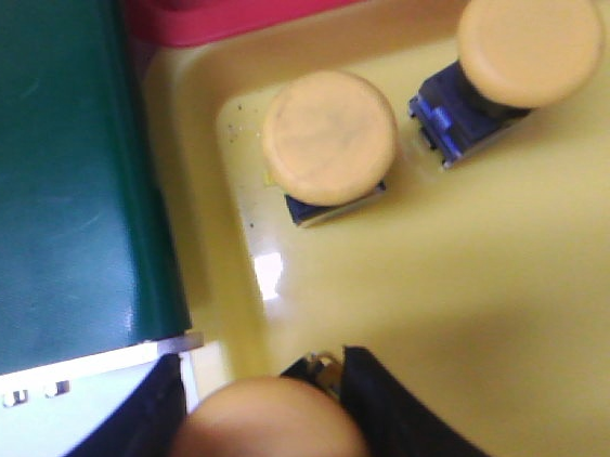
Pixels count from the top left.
(1) depth of the yellow tray seen at 471,276
Give it in m. Return JSON.
Solution: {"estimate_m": 0.212}
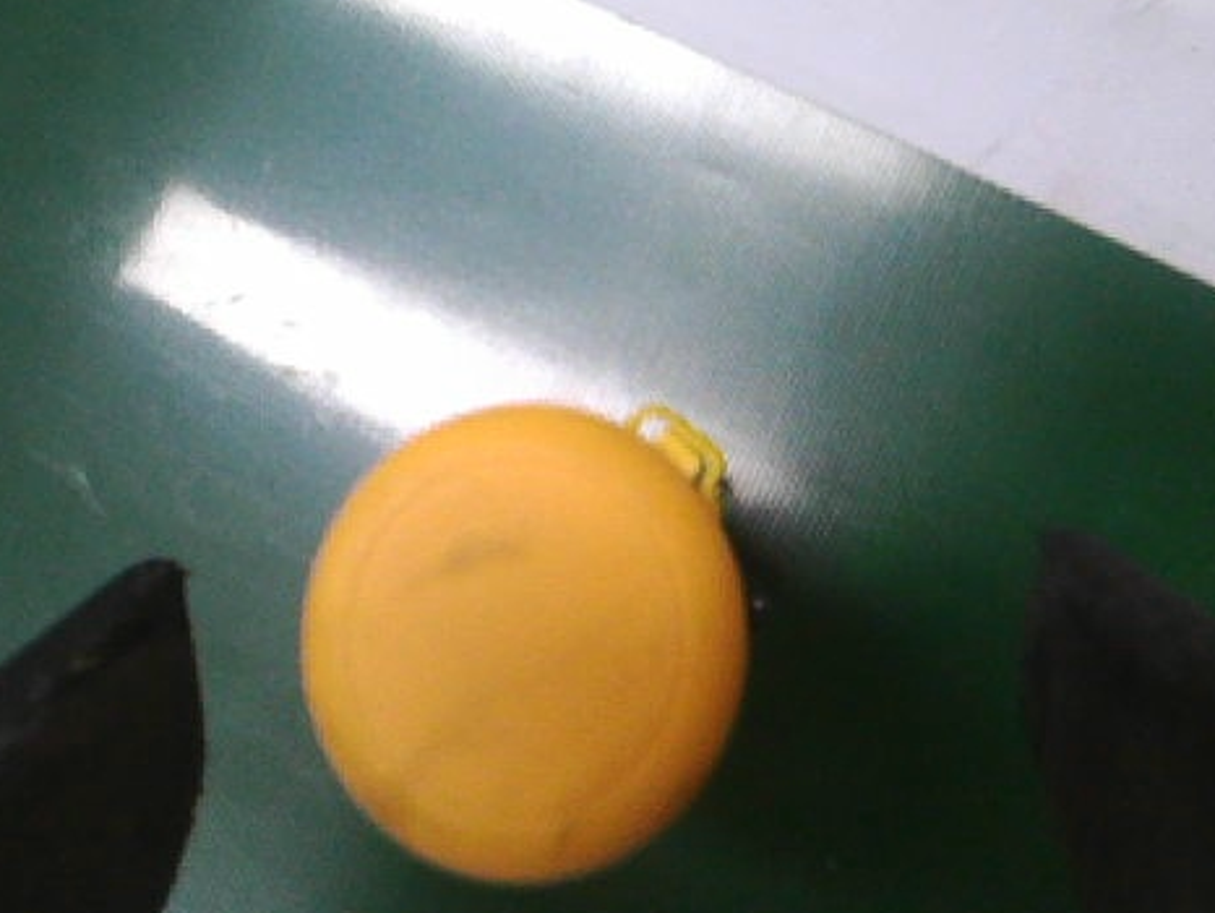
(2) depth of the yellow button seen at 522,627
Give it in m. Return JSON.
Solution: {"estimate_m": 0.106}
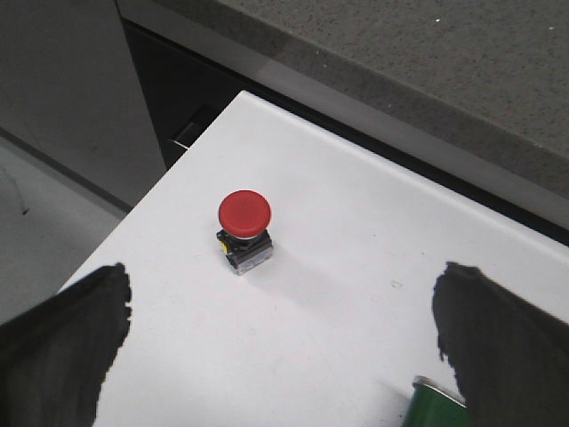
(3) depth of the red button seen at 244,211
Give it in m. Return JSON.
Solution: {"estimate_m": 0.313}
